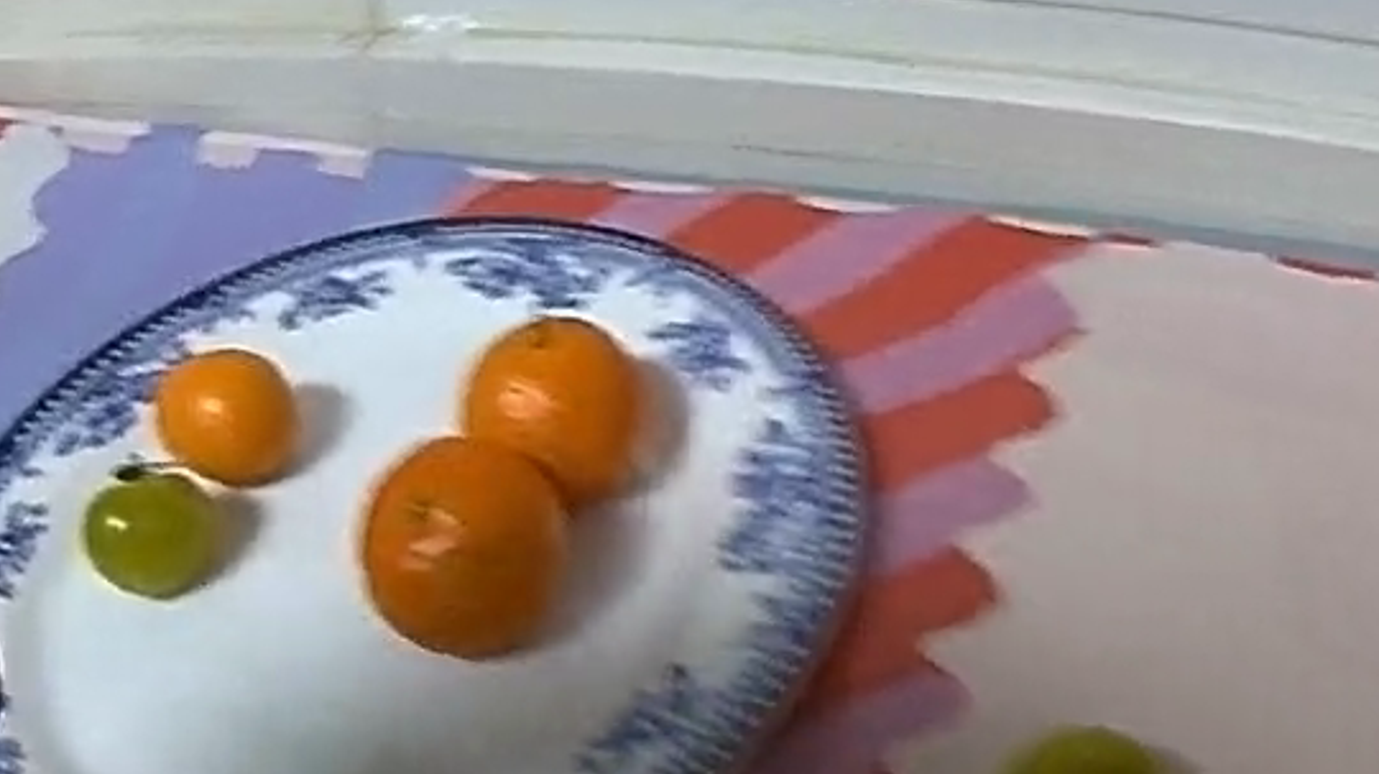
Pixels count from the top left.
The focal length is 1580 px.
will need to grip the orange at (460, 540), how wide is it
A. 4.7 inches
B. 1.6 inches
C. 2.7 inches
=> B. 1.6 inches
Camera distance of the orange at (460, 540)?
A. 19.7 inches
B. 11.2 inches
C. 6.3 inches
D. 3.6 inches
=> B. 11.2 inches
